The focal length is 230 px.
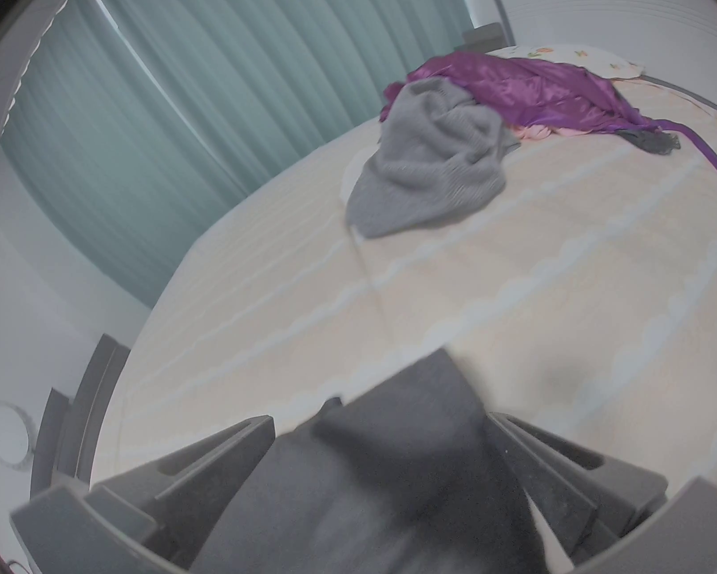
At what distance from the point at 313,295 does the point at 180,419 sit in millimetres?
240

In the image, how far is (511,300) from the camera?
12.7 cm

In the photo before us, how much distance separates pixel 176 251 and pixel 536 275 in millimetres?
2139

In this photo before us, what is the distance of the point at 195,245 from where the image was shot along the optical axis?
1.128m

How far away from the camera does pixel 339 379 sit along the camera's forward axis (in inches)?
6.10

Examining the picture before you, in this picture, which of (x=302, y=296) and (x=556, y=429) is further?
(x=302, y=296)

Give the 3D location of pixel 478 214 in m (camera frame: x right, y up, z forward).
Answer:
(0.108, 0.067, 0.189)

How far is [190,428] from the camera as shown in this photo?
0.663 feet

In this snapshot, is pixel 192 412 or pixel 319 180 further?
pixel 319 180

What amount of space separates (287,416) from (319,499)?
7.3 cm

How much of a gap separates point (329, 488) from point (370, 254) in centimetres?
19.4

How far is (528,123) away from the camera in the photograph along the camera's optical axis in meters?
0.231

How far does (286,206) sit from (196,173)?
1.246 m

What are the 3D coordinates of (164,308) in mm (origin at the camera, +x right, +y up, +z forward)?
(-658, -60, 643)

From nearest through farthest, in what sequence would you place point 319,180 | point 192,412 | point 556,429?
point 556,429, point 192,412, point 319,180

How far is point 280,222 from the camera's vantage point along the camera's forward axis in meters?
0.452

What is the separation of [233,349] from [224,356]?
1.7 cm

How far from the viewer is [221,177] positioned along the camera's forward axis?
128.1cm

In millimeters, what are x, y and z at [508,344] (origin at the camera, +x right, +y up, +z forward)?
(85, -32, 112)

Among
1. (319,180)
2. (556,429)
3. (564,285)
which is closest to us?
(556,429)

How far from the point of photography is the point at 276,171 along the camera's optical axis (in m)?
1.323

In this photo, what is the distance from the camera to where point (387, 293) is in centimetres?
18.4

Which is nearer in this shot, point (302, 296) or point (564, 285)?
point (564, 285)
